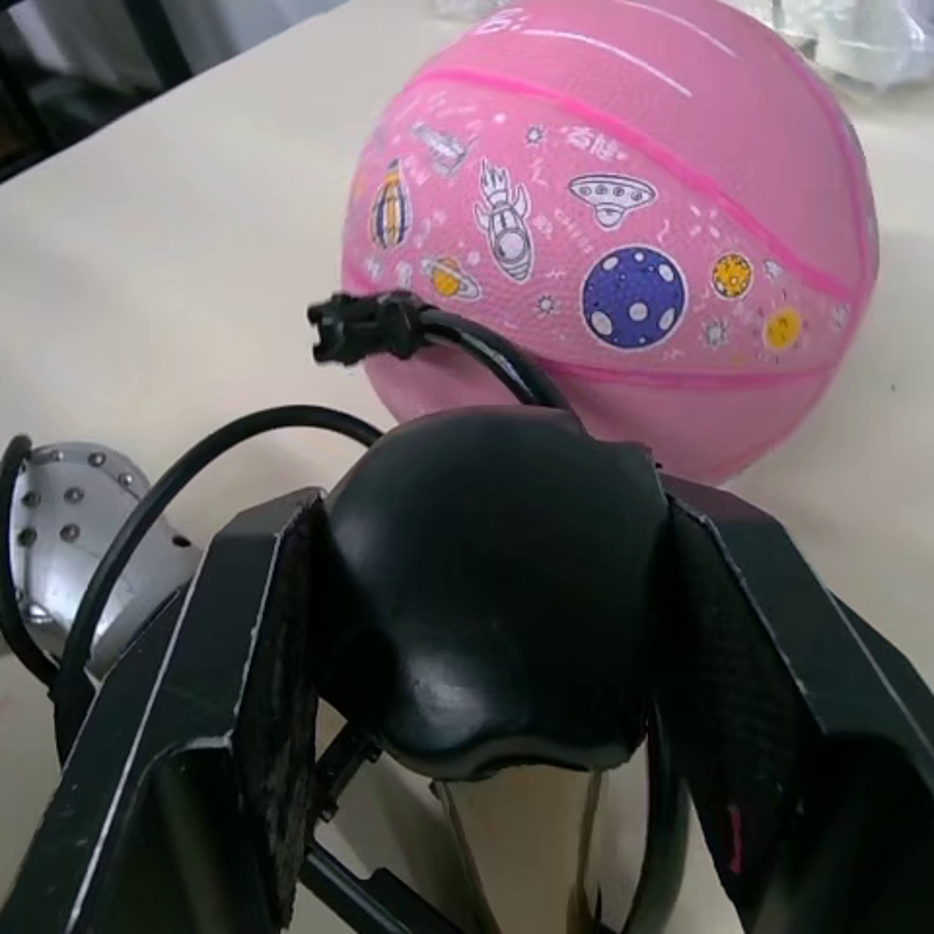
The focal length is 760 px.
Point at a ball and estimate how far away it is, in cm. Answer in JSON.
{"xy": [625, 183], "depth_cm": 19.6}
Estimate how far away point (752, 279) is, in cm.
20.3
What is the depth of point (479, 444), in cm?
8.7
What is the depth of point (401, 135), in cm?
22.3
